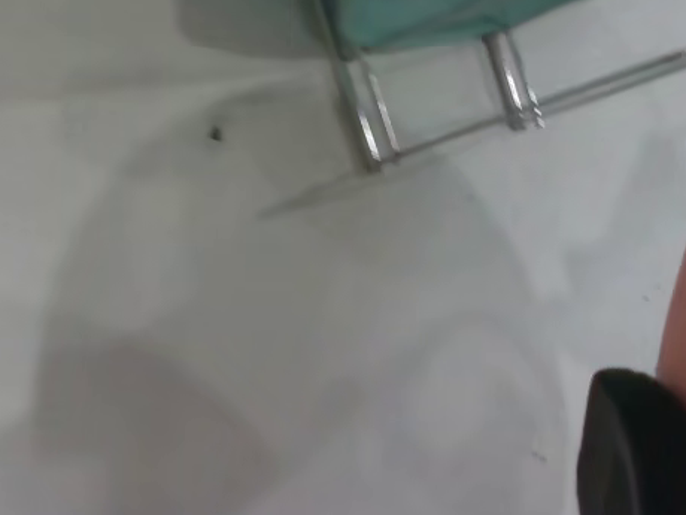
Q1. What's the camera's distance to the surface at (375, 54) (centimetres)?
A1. 30.9 centimetres

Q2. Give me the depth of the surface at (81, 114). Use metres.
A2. 0.236 metres

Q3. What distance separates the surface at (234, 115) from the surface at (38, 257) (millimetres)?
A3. 76 millimetres

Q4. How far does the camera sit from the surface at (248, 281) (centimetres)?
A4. 26.3 centimetres

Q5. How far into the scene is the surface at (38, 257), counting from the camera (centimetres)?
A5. 22.2 centimetres

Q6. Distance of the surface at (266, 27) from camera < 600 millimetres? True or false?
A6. true

